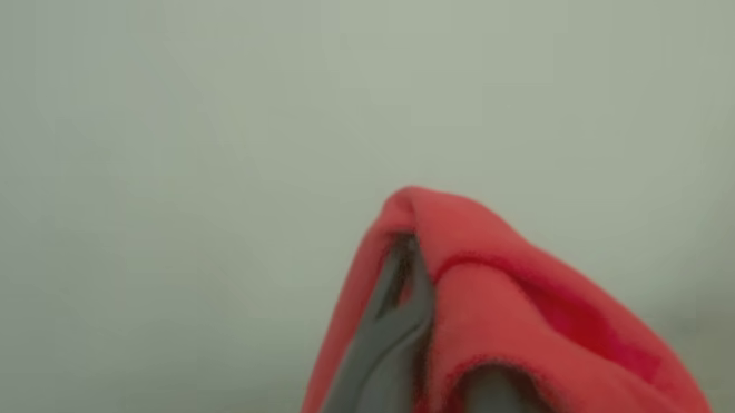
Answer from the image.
How much farther from the viewer is point (635,101) than point (337,9) in cm? No need to be exact. Just the number.

16

How much farther from the viewer is point (648,294) than point (219,359) in cm? No need to be exact. Just the number.

19

How much farther from the viewer is point (203,267) than point (284,0) in cm? No need to be exact. Just the number.

12

Let me know the depth of point (434,15). I need it in cm. No need to be exact. Just the number.

59

